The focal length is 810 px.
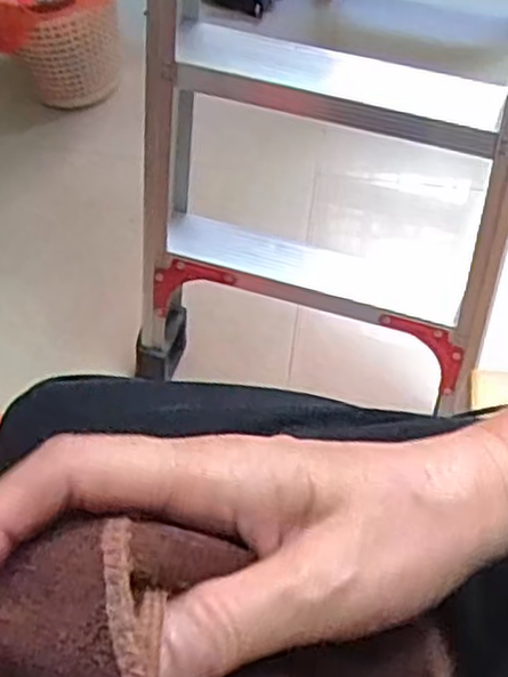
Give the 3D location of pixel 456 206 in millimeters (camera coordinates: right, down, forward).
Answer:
(315, -206, 1235)

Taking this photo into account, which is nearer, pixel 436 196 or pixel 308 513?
pixel 308 513

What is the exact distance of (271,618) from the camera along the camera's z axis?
203mm

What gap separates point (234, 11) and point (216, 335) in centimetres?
54.7

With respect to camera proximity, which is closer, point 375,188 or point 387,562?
point 387,562

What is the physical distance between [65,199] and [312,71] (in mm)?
612

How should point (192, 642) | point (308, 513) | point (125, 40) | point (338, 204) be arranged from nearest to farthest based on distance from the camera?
point (192, 642)
point (308, 513)
point (125, 40)
point (338, 204)

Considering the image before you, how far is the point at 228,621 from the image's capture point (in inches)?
7.93

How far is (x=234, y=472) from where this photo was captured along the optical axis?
0.22 metres

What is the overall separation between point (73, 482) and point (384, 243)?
1142 mm

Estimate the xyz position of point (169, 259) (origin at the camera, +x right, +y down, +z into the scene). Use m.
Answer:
(-0.095, -0.089, 0.915)

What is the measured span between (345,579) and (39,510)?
0.258 ft

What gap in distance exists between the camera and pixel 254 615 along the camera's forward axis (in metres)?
0.20

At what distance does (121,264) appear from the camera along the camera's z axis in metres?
1.21

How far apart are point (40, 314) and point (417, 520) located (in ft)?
3.36

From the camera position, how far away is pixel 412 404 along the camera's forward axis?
1.21m

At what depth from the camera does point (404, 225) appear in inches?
50.24

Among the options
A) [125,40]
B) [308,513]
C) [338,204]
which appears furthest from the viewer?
[338,204]

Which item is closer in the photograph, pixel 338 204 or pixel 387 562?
pixel 387 562

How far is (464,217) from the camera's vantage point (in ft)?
4.11

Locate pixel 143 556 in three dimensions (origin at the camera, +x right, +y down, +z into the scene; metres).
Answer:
(-0.026, 0.052, 0.200)

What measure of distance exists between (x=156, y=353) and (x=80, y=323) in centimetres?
21.3

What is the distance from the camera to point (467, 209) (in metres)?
1.24
